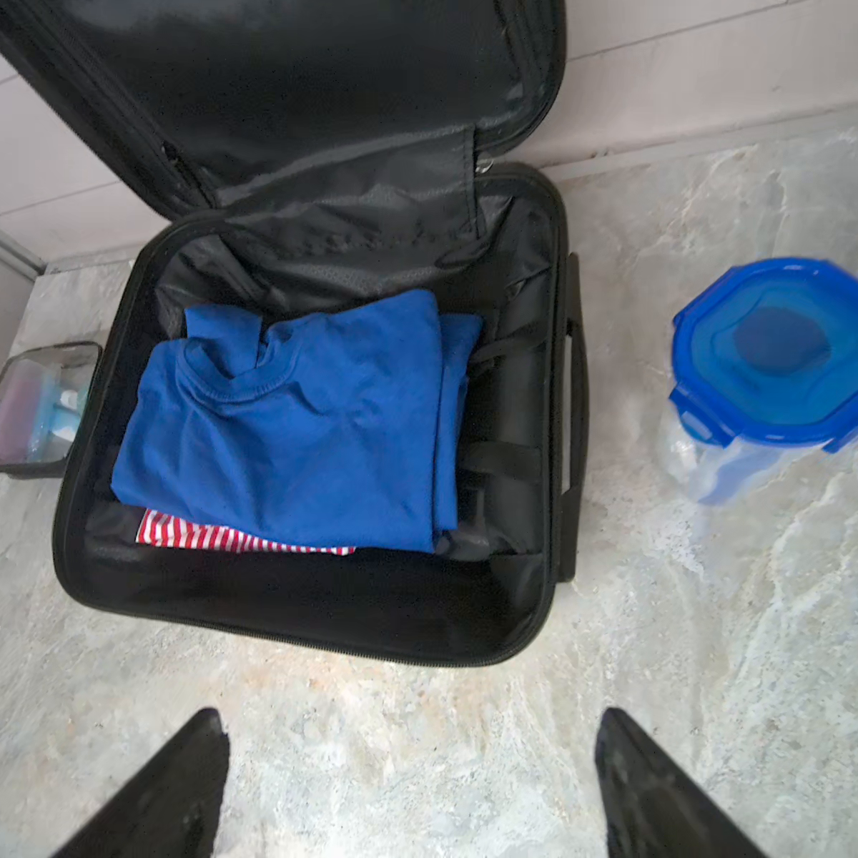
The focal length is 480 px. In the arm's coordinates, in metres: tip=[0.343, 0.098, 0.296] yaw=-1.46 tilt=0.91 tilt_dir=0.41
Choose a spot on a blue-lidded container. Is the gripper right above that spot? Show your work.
Blue-lidded container: pixel (789, 349)
Where the gripper would land: (534, 690)
Gap right in the picture ≈ 0.144 m
Gap up in the picture ≈ 0.139 m
Picture right, in the arm's axes = (cos(yaw), sin(yaw)) = (cos(-1.46), sin(-1.46)) = (0.111, -0.994)
Picture up, in the arm's axes = (-sin(yaw), cos(yaw)) = (0.994, 0.111)
Move = gap right × picture right + gap up × picture up = 0.144 × (0.111, -0.994) + 0.139 × (0.994, 0.111) = (0.154, -0.128) m
New position = tip + move = (0.343, 0.098) + (0.154, -0.128) = (0.497, -0.030) m
Distance to move = √(0.154² + (-0.128)²) = 0.200 m
Lined up (within 0.02 m)? 0.200 ≥ 0.02, so no
